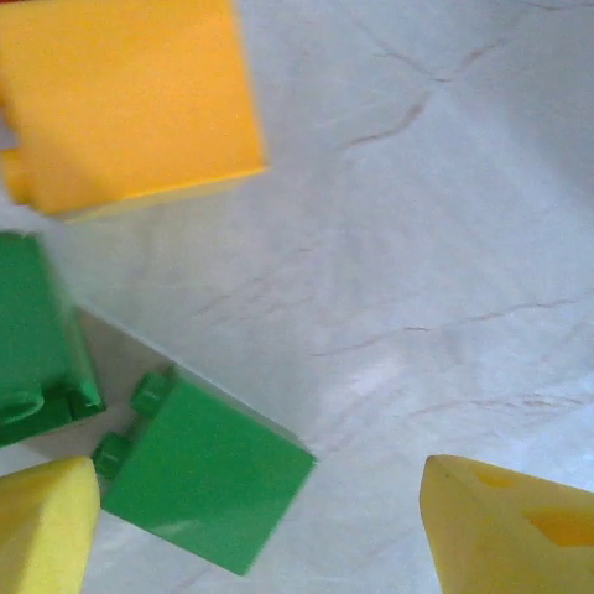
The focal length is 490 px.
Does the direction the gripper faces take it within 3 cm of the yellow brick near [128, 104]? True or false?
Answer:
False
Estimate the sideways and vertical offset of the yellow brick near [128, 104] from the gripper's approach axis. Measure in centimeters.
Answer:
Left: 2.1 cm, then up: 6.6 cm
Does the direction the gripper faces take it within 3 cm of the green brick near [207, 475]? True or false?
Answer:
True
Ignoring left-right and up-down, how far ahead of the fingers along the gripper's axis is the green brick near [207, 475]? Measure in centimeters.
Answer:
0.8 cm
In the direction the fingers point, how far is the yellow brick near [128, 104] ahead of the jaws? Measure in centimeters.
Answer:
1.5 cm
